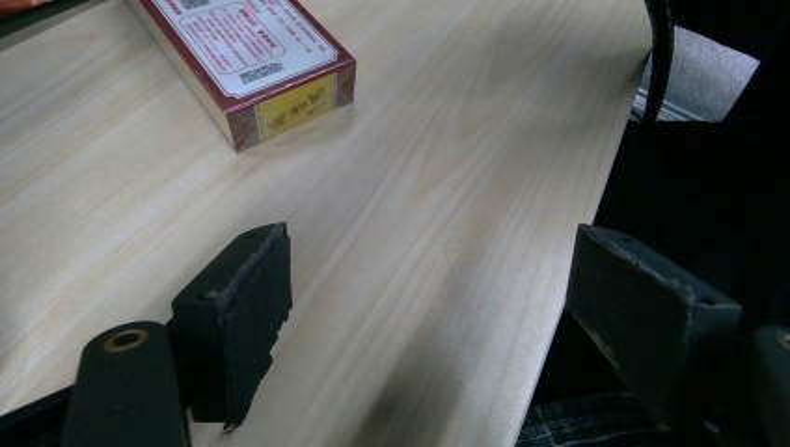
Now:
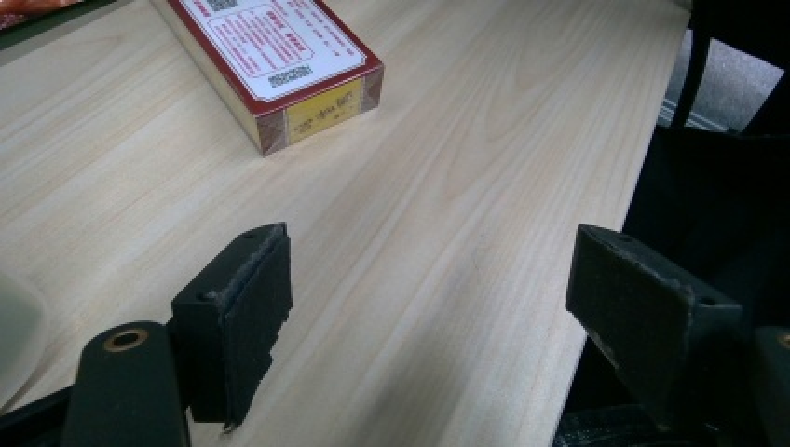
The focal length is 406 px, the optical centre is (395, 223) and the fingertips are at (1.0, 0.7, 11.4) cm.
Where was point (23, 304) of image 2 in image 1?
out of view
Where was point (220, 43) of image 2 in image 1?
[192, 41]
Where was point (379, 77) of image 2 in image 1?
[351, 73]
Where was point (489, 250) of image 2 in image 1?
[461, 242]
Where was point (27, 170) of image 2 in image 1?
out of view
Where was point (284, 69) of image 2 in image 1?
[255, 66]
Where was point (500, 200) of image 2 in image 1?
[473, 192]
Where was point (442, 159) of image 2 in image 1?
[416, 153]
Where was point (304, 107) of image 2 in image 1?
[275, 103]
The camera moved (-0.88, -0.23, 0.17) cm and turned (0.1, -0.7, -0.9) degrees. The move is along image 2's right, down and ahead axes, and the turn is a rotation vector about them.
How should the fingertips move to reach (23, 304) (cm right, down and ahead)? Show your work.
In image 1: out of view, so can't triangulate
Estimated depth: about 12.0 cm
Right of the camera = (x - centre x) * depth / focal length = (23 - 395) * 12.0 / 406 = -11.0 cm
Down from the camera = (y - centre y) * depth / focal length = (304 - 223) * 12.0 / 406 = 2.4 cm
From the fingertips = (right, down, depth) - fingertips = (-11.0, 2.4, 12.0) - (1.0, 0.7, 11.4) = (-12.0, 1.7, 0.6) cm
Between the fingers? no
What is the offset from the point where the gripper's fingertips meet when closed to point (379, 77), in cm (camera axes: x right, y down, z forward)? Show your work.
In image 1: (351, 73)
Lens distortion: small
Corrected for the turn = (351, 73) rotated by (-0.1, 0.7, 0.9) degrees = (358, 73)
Parallax in x = 358 - 379 = -21 px
Pixels from centre = 358 - 395 = -37 px
Depth = (focal length * move right - pixels from centre * move ahead) / parallax = (406 * (-0.88) - (-37) * 0.17) / (-21) = (-357.28 - (-6.29)) / (-21) = -350.99 / (-21) = 16.7 cm
Right of the camera = (x - centre x) * depth / focal length = (379 - 395) * 16.7 / 406 = -0.7 cm
Down from the camera = (y - centre y) * depth / focal length = (77 - 223) * 16.7 / 406 = -6.0 cm
From the fingertips = (right, down, depth) - fingertips = (-0.7, -6.0, 16.7) - (1.0, 0.7, 11.4) = (-1.7, -6.7, 5.3) cm
Between the fingers? no
